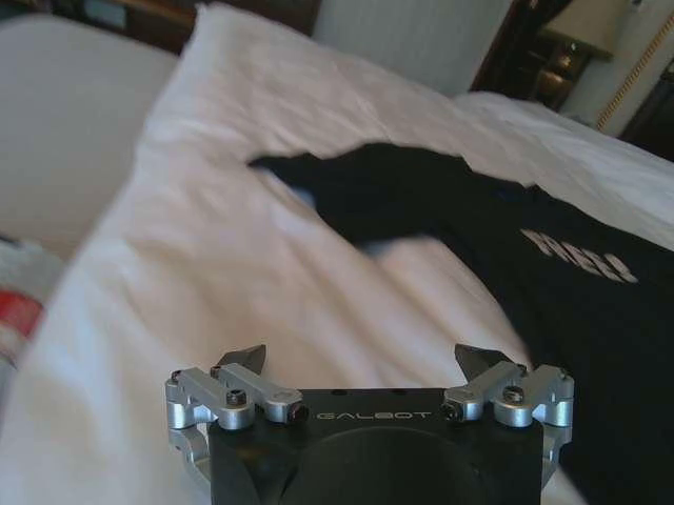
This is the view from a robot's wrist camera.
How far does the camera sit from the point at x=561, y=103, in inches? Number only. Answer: 105.1
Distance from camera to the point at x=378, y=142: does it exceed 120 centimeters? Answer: no
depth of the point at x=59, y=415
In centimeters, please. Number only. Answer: 17.4
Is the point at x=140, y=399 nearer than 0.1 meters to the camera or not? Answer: no
